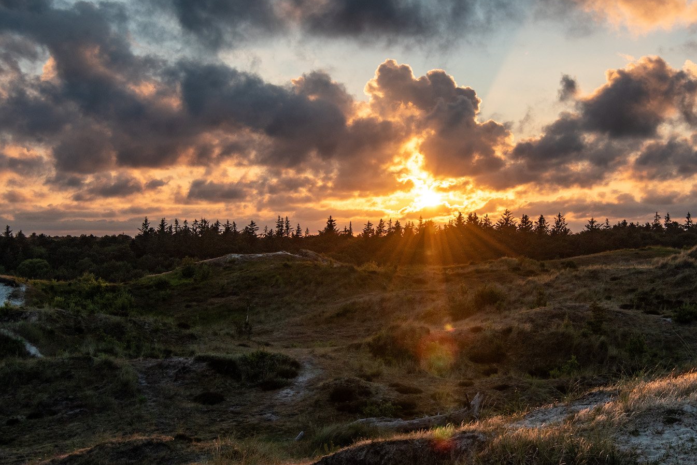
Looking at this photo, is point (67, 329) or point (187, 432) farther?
point (67, 329)

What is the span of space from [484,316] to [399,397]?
48.6 feet

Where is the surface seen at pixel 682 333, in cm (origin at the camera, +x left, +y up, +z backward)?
(-1673, -510, -2349)

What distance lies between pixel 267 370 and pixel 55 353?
1397 cm

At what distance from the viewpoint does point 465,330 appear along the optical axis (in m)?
27.5

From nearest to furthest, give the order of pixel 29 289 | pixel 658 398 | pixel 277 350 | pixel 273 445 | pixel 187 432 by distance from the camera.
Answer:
1. pixel 658 398
2. pixel 273 445
3. pixel 187 432
4. pixel 277 350
5. pixel 29 289

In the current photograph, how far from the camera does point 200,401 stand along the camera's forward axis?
77.7ft

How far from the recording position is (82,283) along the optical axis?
179 feet

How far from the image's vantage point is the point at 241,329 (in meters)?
42.8

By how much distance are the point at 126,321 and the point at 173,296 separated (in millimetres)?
17072

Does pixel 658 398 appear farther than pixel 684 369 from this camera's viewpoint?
No

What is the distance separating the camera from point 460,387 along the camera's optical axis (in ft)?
69.1

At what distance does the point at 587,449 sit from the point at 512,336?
68.3 feet

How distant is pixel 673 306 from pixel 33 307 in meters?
42.6

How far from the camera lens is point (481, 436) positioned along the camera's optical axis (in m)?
7.02

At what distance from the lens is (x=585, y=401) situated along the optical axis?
1131 centimetres

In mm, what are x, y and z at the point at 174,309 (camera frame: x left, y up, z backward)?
(16847, -7840, -52296)

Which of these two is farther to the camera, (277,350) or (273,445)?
(277,350)

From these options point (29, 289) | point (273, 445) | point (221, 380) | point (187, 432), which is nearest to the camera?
point (273, 445)

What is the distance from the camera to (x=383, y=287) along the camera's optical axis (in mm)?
53100

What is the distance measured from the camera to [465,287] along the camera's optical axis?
4169cm

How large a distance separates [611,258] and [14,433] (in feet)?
194

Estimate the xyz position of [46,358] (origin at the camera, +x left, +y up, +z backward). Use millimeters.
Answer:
(14727, -6335, -26724)
